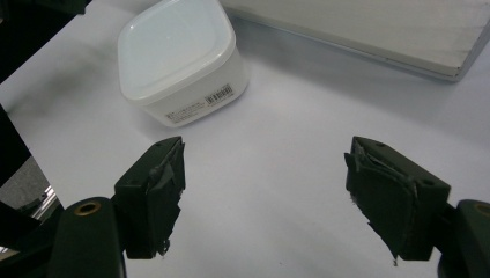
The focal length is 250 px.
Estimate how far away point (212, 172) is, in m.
0.232
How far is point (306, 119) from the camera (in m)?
0.224
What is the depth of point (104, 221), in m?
0.062
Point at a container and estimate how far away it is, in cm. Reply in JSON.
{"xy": [175, 64], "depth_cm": 21.5}
